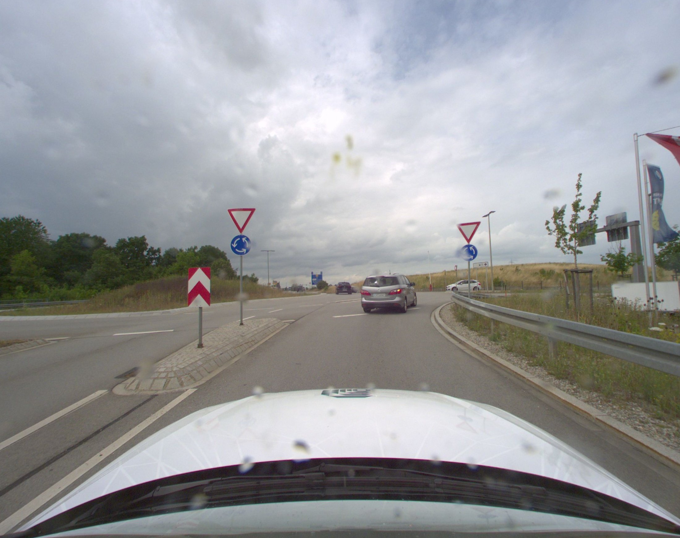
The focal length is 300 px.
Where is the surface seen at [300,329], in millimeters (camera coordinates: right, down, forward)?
(-1123, 1714, 8542)

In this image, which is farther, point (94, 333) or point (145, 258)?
point (145, 258)

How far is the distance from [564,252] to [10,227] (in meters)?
77.4

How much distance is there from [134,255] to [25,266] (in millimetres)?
20147

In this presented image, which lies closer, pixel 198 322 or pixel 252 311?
pixel 198 322

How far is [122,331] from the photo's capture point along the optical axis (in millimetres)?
9297

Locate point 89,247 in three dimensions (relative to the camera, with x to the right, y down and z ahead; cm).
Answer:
(-4970, -420, 6029)

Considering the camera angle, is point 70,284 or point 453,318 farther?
point 70,284

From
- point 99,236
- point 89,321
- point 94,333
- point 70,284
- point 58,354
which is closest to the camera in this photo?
point 58,354

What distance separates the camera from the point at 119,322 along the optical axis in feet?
39.4

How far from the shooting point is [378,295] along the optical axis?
37.7 feet

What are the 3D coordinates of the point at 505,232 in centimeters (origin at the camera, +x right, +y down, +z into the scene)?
(555, -118, 1003)

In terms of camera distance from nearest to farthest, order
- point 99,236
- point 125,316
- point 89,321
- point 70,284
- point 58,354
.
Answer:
point 58,354 < point 89,321 < point 125,316 < point 70,284 < point 99,236

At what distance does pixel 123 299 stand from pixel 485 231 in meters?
24.9

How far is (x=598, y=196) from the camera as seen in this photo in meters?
10.1

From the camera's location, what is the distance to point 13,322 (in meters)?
13.8

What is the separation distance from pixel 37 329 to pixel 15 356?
227 inches

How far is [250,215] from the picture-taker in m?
8.62

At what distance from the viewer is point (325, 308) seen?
14.7m

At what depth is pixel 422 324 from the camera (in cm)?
888

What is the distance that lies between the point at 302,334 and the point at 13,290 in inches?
2445

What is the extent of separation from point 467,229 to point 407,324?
13.9 ft

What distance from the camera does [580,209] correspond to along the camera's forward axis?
33.6 feet
